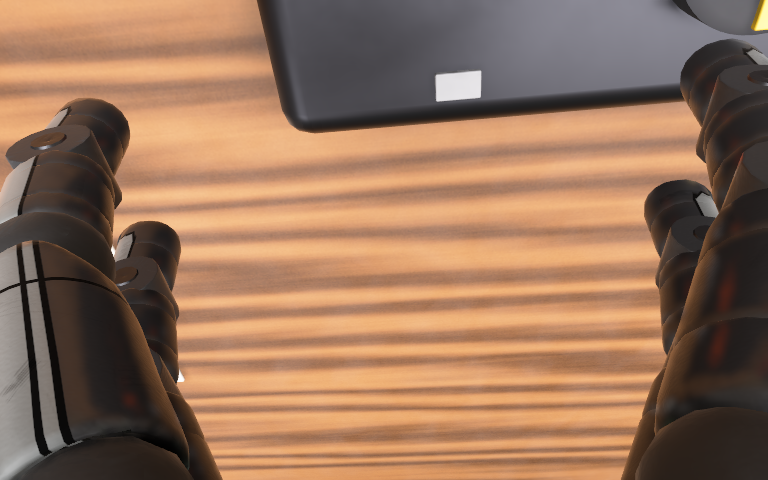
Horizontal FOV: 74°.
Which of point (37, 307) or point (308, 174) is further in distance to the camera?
point (308, 174)

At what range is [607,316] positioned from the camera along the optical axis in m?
0.522

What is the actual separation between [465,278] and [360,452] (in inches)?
13.08

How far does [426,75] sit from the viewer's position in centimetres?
26.7

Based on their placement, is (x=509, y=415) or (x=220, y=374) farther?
(x=509, y=415)

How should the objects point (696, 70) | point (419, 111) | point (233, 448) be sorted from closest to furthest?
point (696, 70), point (419, 111), point (233, 448)

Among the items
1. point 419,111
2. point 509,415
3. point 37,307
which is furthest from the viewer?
point 509,415

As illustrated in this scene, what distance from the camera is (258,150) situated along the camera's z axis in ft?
1.330

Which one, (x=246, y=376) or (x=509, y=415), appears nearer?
(x=246, y=376)

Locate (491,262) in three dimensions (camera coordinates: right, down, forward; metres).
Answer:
(0.100, 0.021, 0.477)

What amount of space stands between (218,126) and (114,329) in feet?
1.172

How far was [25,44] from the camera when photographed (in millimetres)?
355

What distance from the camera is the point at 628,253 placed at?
47.1 cm

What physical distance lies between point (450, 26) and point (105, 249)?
21.4cm

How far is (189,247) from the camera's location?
466 mm

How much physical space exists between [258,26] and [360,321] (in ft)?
0.975

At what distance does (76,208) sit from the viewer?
0.281 ft

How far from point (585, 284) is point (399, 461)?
0.372 meters

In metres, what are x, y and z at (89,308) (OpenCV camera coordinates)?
(-0.036, 0.008, 0.063)

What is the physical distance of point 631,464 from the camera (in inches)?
3.27

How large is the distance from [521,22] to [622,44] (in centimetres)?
5.4

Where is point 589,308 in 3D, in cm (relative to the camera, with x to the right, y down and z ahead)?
(20.7, 6.9, 51.5)

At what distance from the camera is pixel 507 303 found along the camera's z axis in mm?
511
